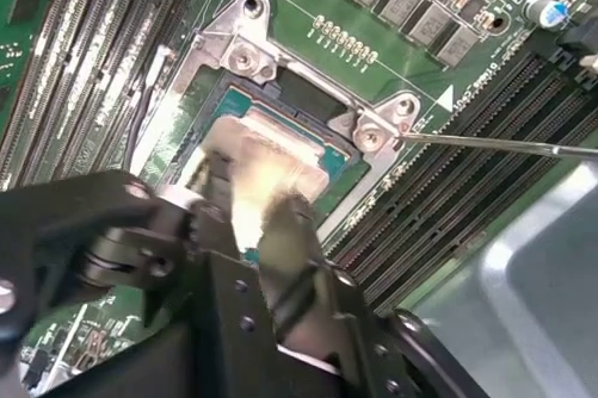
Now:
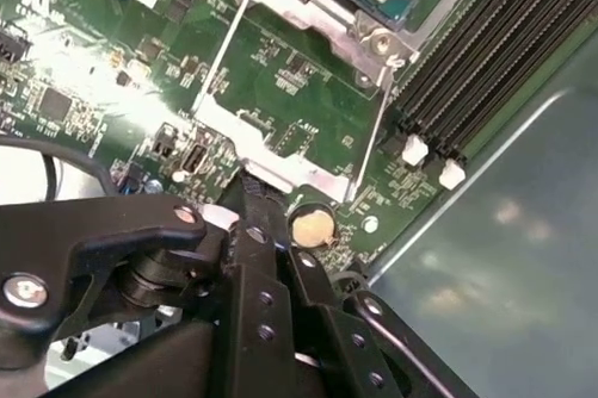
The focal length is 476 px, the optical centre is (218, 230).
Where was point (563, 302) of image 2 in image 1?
out of view
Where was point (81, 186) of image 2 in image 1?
hidden
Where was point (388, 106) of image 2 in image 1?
hidden
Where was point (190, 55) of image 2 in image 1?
hidden
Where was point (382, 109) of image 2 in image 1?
hidden
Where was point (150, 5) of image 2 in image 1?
hidden
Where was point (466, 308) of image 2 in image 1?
out of view
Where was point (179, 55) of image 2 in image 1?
hidden
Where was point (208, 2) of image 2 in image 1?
hidden
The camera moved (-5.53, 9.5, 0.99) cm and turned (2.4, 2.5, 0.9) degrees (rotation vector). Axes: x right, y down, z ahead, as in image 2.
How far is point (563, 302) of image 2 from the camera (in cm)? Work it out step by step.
In image 1: out of view, so can't triangulate
Depth ~ 23.1 cm
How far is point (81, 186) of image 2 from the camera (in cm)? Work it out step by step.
In image 1: hidden, so can't triangulate
Depth ~ 22.5 cm
